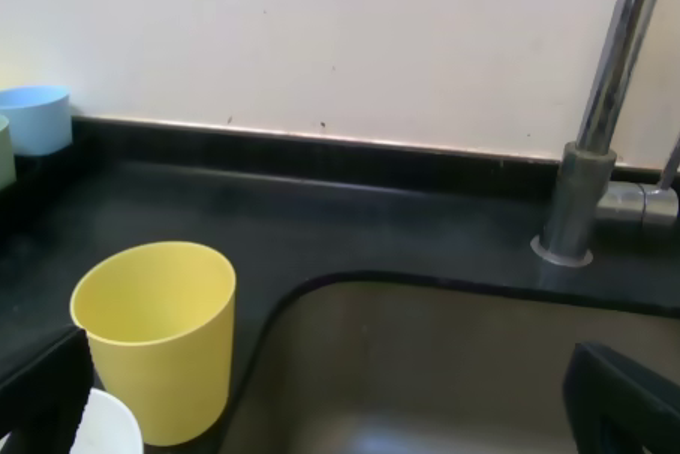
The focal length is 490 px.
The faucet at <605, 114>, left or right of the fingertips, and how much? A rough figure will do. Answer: Roughly 0.20 metres right.
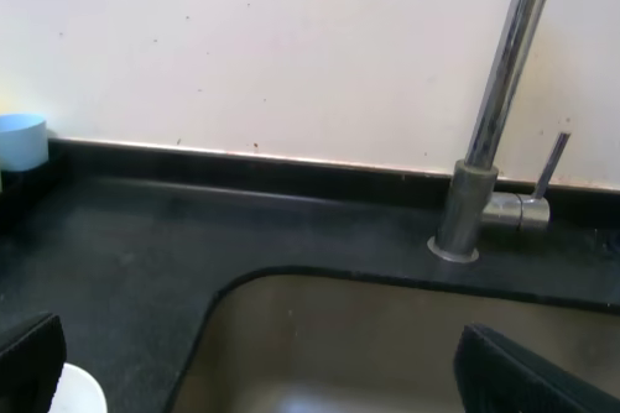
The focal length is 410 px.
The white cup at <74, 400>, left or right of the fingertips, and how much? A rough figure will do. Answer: Roughly 0.12 metres left.
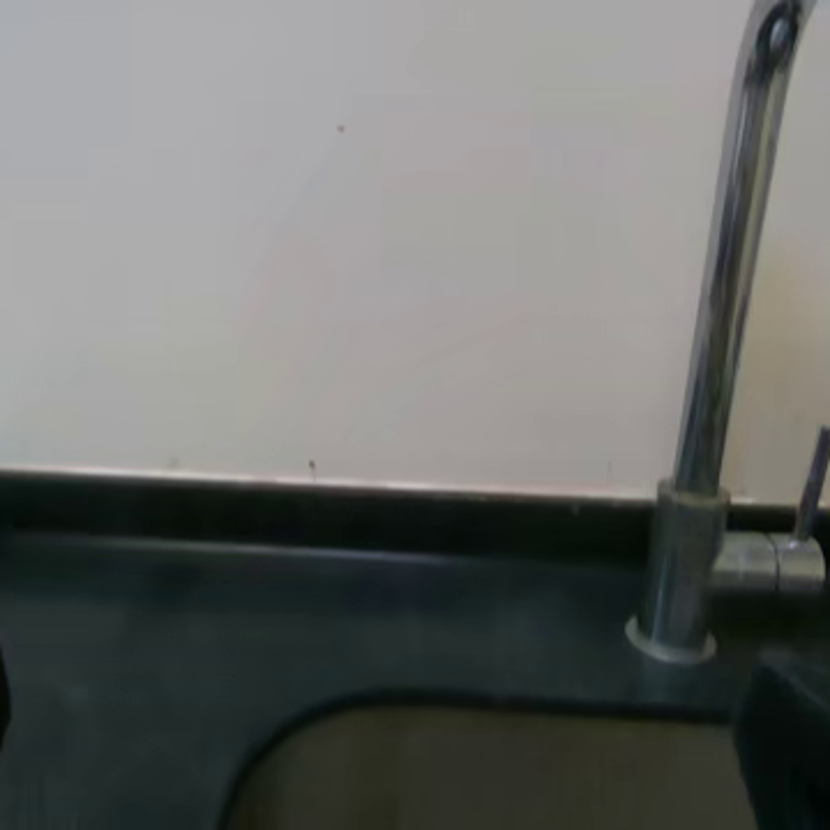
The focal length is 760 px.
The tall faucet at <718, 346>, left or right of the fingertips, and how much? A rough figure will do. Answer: Roughly 0.17 metres right.
